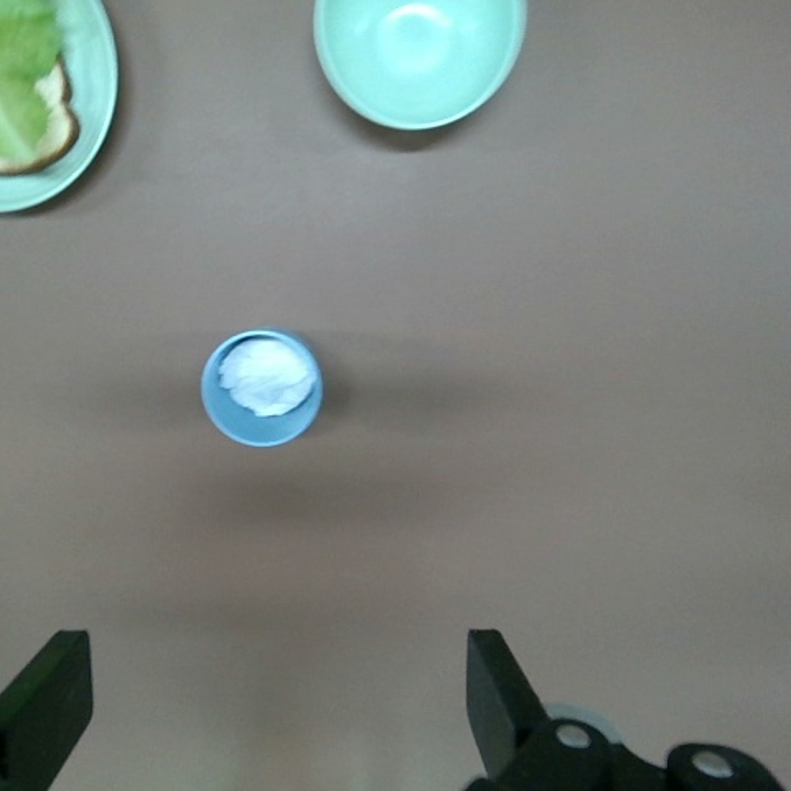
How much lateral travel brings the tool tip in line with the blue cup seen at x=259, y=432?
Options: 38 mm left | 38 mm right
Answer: 38 mm left
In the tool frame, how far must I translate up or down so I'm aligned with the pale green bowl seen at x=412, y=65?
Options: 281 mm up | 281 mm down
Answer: 281 mm up
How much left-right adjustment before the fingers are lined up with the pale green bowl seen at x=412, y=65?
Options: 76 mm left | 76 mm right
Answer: 76 mm right
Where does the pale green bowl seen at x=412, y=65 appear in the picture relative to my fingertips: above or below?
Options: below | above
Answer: above
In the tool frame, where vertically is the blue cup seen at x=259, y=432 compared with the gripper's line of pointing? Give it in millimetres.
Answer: 11 mm up.
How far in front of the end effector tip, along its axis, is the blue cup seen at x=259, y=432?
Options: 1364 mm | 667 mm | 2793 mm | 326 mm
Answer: 326 mm
